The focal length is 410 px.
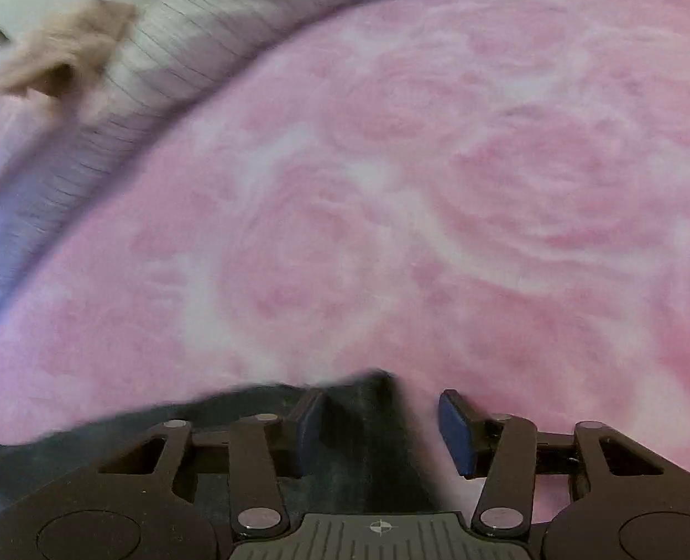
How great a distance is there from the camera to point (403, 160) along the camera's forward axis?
21.5cm

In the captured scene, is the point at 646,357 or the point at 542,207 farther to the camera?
the point at 542,207

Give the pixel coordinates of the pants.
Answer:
(365,432)

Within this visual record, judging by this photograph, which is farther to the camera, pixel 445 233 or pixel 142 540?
pixel 445 233

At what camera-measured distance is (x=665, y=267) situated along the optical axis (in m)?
0.119

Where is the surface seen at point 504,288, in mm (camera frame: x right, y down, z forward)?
(62, 3, 151)

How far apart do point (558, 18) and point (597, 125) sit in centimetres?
12.3

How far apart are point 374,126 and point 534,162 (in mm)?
108

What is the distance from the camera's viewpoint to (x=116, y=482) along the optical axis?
0.060m

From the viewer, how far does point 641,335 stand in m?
0.114

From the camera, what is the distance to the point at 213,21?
0.378m

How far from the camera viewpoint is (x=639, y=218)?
5.22 inches

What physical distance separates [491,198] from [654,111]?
0.104m

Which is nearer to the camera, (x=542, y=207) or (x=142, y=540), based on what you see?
(x=142, y=540)

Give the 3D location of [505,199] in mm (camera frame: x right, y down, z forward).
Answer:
(70, -36, 170)

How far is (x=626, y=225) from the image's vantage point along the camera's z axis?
135mm

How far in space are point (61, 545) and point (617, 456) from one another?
10.7 centimetres

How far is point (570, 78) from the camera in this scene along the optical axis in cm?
18.4
